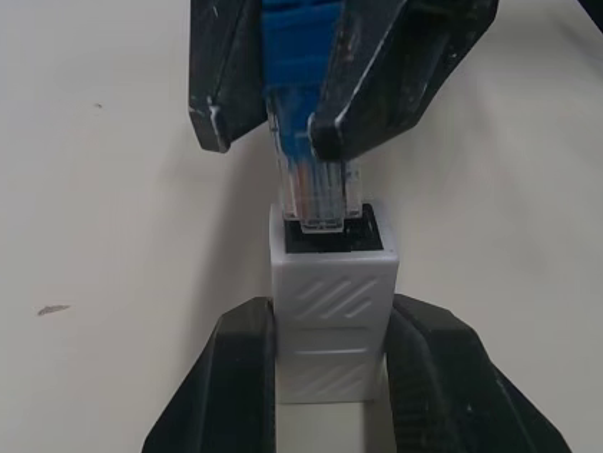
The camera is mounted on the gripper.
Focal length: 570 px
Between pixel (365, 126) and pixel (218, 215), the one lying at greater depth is pixel (218, 215).
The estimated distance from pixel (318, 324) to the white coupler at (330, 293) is 0.3 inches.
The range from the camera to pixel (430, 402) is 2.7 inches.
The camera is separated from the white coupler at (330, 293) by 3.4 inches.
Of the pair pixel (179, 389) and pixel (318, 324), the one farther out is pixel (318, 324).
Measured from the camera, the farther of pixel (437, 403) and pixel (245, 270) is pixel (245, 270).
